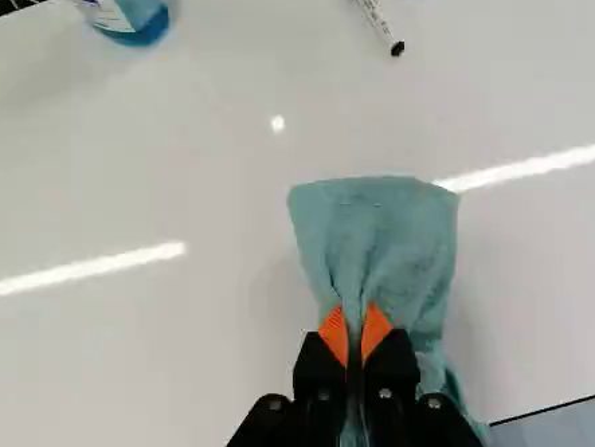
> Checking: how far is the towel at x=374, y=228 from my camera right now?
From where the picture was taken, the towel at x=374, y=228 is about 15.6 centimeters away.
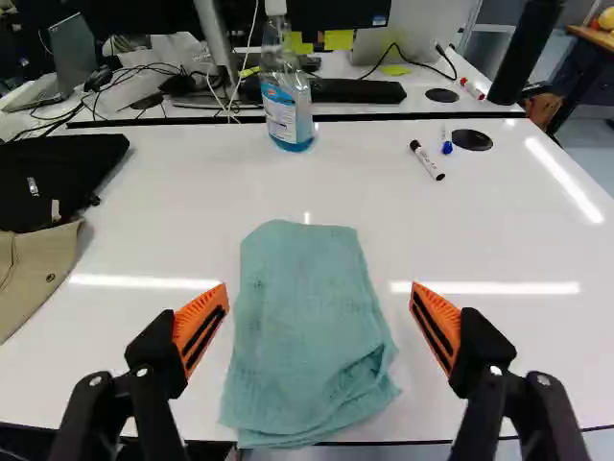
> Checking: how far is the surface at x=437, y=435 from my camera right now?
From where the picture was taken, the surface at x=437, y=435 is about 20.3 centimeters away.
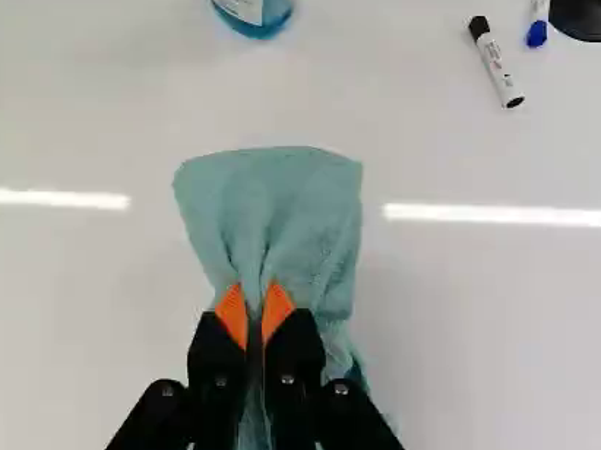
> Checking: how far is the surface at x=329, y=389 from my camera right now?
From where the picture was taken, the surface at x=329, y=389 is about 12.7 centimeters away.
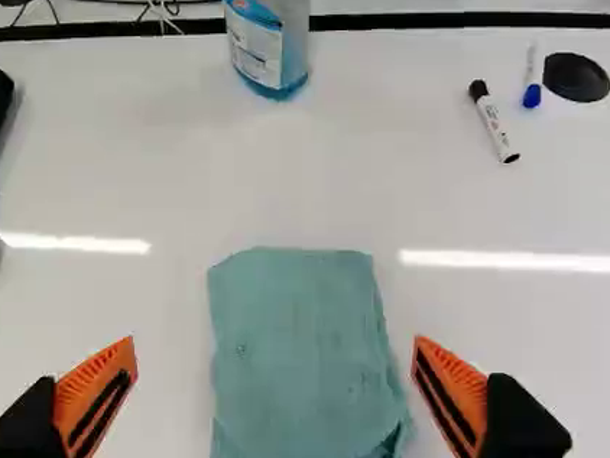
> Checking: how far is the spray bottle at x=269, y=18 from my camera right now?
From where the picture was taken, the spray bottle at x=269, y=18 is about 38.1 centimeters away.
